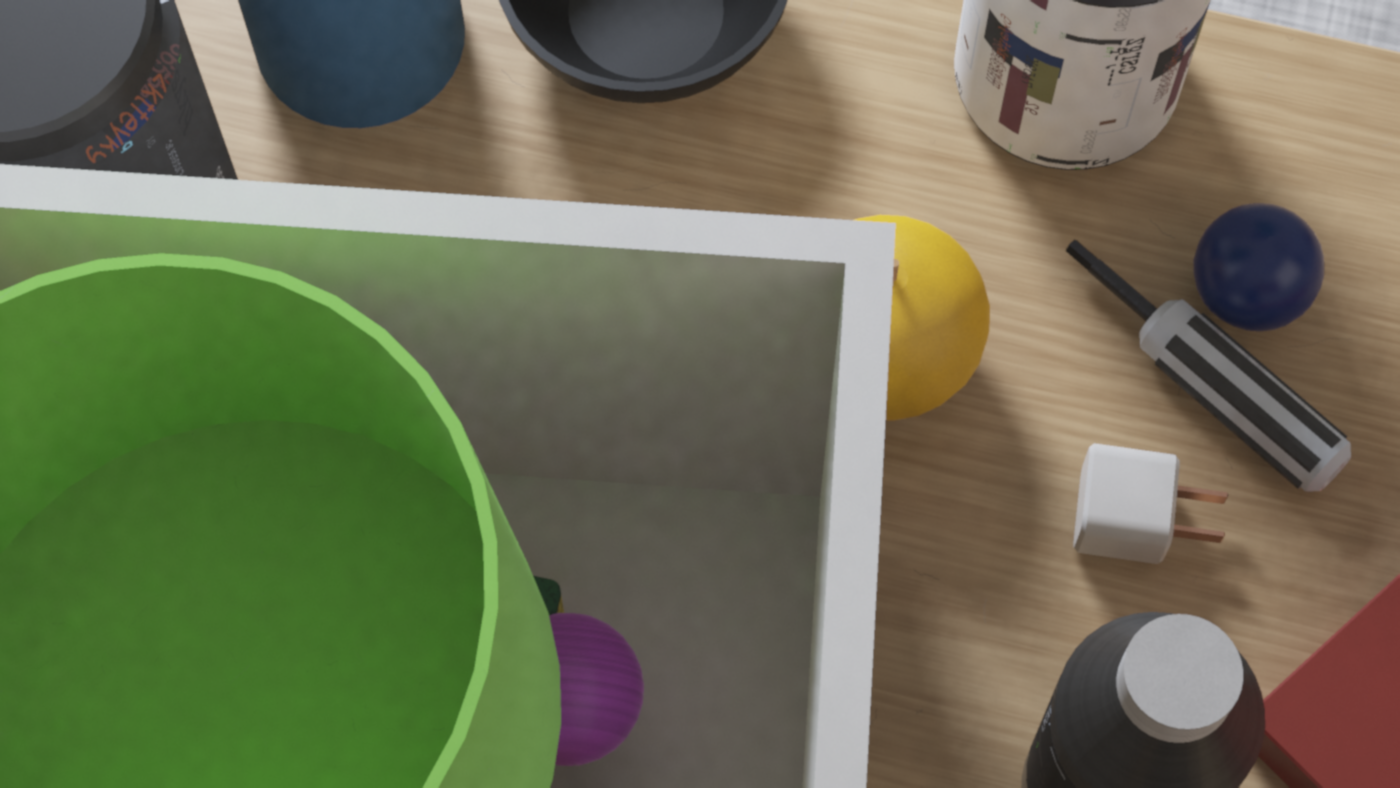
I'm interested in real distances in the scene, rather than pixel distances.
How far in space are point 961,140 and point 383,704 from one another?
0.306 m

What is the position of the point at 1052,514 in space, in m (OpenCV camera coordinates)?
(0.108, 0.037, 0.824)

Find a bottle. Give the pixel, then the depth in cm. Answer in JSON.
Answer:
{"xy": [1150, 710], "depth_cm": 67.4}

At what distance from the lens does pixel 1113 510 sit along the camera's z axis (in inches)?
31.45

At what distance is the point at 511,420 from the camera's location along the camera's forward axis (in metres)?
0.785

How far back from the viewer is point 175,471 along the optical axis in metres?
0.700

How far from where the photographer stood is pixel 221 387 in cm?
68.3

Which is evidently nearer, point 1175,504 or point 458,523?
point 458,523

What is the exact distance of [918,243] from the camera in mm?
799

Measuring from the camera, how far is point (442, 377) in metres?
0.758

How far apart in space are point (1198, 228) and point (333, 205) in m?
0.312

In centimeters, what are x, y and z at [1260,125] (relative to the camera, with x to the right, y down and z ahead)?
(18.2, -8.7, 87.6)

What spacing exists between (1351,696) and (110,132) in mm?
387

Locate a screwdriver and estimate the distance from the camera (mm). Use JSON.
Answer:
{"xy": [1232, 384], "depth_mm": 819}

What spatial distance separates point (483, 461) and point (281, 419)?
0.410 ft

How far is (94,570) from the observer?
2.273 feet

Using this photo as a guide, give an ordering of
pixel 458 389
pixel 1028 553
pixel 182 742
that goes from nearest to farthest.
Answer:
pixel 182 742
pixel 458 389
pixel 1028 553

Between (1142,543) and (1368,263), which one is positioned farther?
(1368,263)

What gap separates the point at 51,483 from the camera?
0.696 metres
